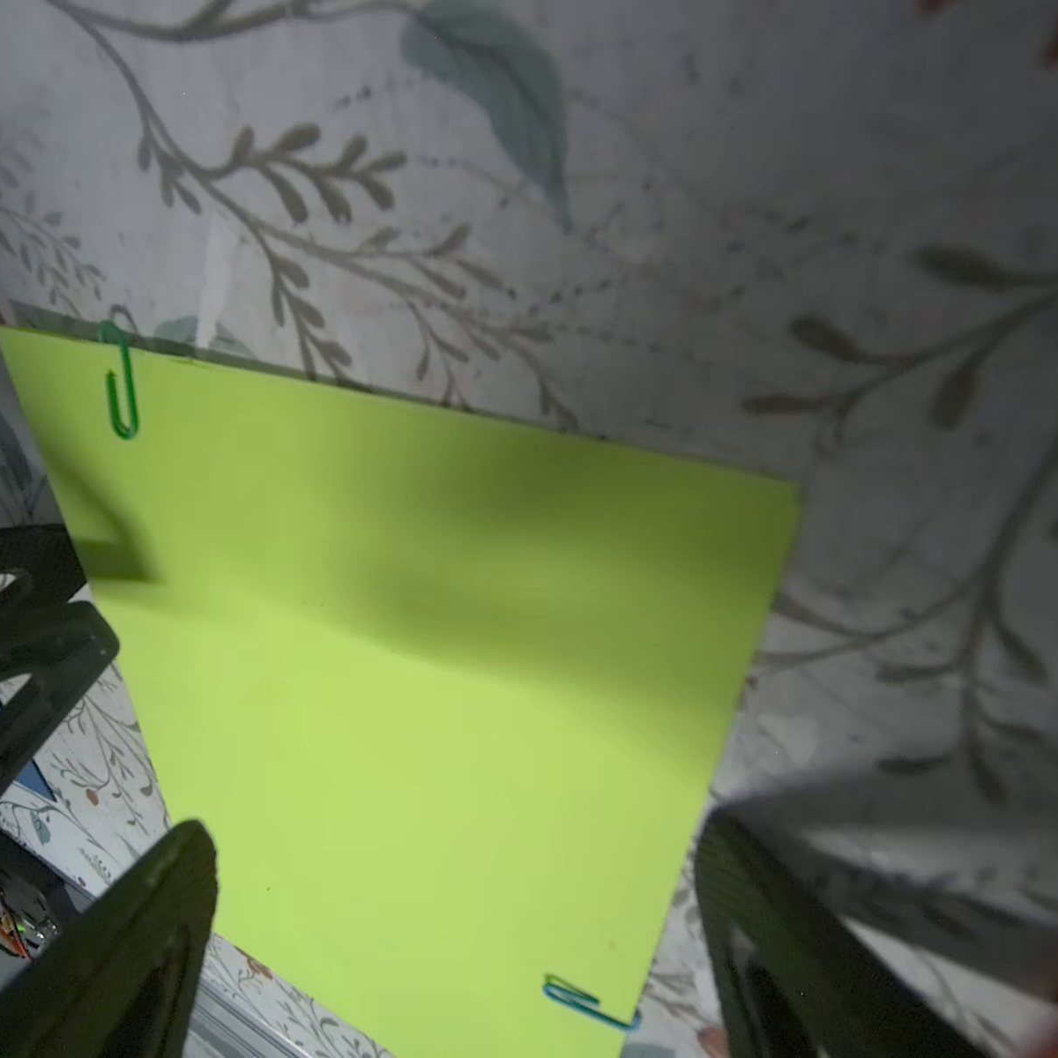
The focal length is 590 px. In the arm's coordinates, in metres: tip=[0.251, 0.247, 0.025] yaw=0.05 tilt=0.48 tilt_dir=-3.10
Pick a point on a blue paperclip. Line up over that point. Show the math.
Blue paperclip: pixel (590, 1002)
Spot straight below the gripper: (514, 770)
Offset right in the image ≈ 0.019 m
Offset up in the image ≈ -0.058 m
Image right, in the arm's axes = (cos(yaw), sin(yaw)) = (cos(0.05), sin(0.05)) = (0.999, 0.050)
Image up, in the arm's axes = (-sin(yaw), cos(yaw)) = (-0.050, 0.999)
Move = offset right × image right + offset up × image up = 0.019 × (0.999, 0.050) + (-0.058) × (-0.050, 0.999) = (0.022, -0.057) m
New position = tip + move = (0.251, 0.247) + (0.022, -0.057) = (0.273, 0.190) m
Length of the move = √(0.022² + (-0.057)²) = 0.061 m
Already lined up (within 0.02 m)? 0.061 ≥ 0.02, so no
